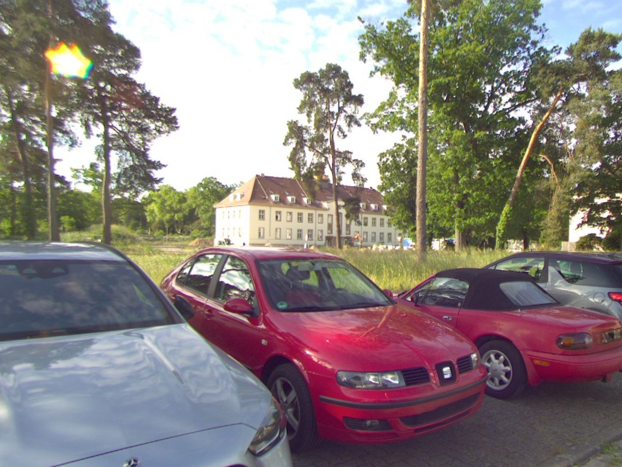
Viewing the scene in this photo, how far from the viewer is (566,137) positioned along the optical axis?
139ft

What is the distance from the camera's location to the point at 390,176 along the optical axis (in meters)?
72.8

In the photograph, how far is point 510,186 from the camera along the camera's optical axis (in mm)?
49877

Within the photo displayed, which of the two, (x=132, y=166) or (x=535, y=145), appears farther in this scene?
(x=132, y=166)

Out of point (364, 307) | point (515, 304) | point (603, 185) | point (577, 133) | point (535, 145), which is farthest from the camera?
point (603, 185)

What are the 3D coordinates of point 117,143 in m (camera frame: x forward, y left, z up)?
(47.13, 17.45, 7.82)

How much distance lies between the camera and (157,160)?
47089 millimetres

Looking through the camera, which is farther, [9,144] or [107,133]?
[9,144]

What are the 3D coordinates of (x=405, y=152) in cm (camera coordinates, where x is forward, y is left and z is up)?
(7367, -1446, 1173)

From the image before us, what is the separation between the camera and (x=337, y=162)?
193 feet

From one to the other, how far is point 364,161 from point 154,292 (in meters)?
54.8

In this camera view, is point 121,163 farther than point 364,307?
Yes

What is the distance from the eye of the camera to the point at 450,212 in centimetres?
4662

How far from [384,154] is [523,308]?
73.2 meters

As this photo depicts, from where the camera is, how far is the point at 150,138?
47584 millimetres

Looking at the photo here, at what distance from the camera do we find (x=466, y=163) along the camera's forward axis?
47.8 meters

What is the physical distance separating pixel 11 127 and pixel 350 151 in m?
32.5

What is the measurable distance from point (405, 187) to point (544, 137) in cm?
2905

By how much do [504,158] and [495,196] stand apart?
18.1ft

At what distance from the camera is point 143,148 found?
47843 mm

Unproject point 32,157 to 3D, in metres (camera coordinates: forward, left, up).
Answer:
(46.62, 24.57, 6.44)

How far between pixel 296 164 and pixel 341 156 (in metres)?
5.35

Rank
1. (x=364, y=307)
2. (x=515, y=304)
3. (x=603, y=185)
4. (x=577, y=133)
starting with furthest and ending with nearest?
(x=603, y=185)
(x=577, y=133)
(x=515, y=304)
(x=364, y=307)
